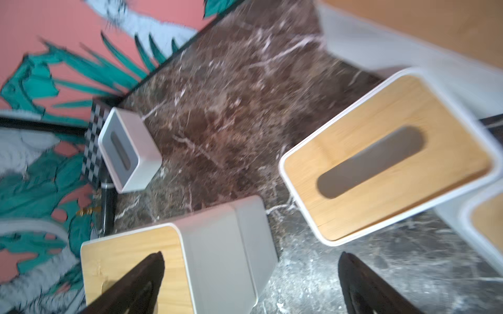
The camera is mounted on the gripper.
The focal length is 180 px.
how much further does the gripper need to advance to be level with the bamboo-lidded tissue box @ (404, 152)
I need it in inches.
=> 4.3 in
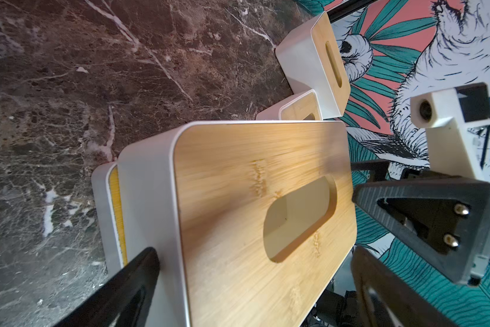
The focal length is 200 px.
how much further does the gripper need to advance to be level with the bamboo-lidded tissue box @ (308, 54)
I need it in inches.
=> 15.7 in
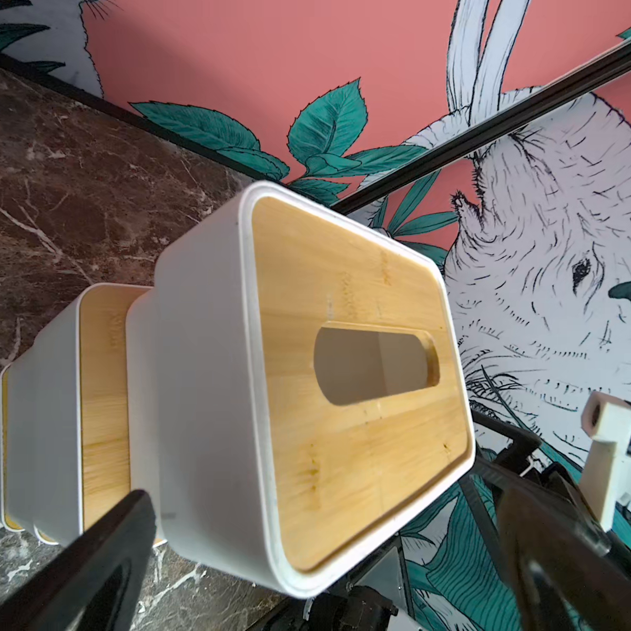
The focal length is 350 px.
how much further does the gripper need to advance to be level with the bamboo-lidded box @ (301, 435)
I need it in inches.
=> 1.0 in
